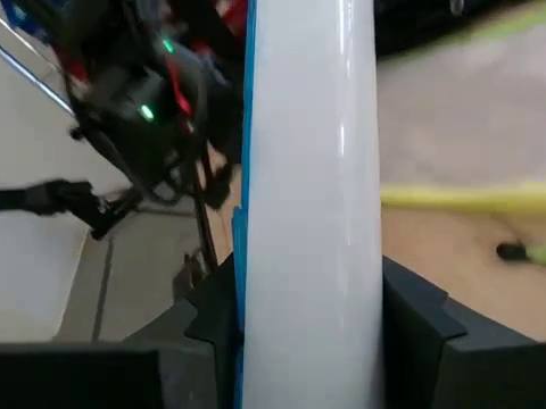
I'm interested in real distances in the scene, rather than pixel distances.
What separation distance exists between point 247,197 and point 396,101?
38.0 cm

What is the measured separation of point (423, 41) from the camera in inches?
17.40

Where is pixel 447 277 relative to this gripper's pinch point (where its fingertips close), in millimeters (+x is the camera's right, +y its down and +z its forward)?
(109, 31, 142)

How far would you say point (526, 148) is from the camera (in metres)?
0.28

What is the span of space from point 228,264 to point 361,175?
0.04 metres

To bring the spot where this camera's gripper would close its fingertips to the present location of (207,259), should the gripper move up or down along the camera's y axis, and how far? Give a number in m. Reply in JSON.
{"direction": "down", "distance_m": 0.050}

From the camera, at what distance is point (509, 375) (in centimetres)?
4.6

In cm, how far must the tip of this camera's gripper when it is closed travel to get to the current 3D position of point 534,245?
19.4

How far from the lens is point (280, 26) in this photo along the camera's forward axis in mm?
91

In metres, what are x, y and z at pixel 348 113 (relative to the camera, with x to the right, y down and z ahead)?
(0.017, -0.020, 0.082)

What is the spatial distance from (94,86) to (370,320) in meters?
0.27

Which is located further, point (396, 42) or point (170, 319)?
point (396, 42)

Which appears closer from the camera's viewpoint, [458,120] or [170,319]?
[170,319]

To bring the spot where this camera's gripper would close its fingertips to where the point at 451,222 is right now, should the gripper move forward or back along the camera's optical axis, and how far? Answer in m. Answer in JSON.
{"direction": "forward", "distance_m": 0.167}

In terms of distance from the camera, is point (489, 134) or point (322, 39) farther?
point (489, 134)

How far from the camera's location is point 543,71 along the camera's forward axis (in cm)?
30.9

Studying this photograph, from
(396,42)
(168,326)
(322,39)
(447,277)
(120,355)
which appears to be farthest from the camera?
(396,42)

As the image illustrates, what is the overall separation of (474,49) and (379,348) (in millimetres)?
410

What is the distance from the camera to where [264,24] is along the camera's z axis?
0.09 m

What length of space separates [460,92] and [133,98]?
299mm

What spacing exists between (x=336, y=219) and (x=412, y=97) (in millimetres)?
373

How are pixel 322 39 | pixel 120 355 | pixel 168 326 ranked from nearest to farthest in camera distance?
pixel 120 355, pixel 168 326, pixel 322 39

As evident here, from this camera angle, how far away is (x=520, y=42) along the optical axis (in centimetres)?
34.7

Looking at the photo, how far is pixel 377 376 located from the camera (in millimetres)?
73

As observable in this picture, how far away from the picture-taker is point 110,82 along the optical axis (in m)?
0.28

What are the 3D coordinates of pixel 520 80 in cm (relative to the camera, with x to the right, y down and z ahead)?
(21.5, -10.8, 31.8)

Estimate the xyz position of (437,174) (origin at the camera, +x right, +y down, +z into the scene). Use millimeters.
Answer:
(140, -26, 313)
